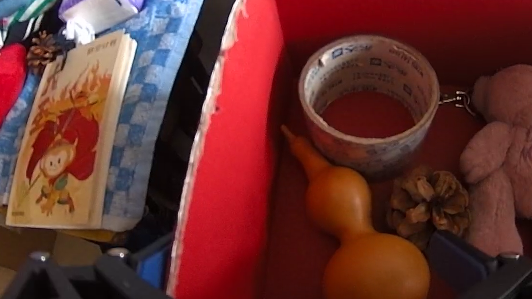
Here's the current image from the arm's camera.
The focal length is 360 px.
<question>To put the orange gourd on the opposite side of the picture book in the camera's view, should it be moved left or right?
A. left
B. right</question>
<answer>A.</answer>
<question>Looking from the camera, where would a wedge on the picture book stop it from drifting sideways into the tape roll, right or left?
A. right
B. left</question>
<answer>A.</answer>
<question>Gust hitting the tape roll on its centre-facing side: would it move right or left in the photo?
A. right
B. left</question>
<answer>A.</answer>
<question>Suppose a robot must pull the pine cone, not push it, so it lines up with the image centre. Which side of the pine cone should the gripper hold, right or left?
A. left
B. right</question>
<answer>A.</answer>
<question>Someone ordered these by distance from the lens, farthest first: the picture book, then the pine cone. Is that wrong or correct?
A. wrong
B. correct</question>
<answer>B.</answer>
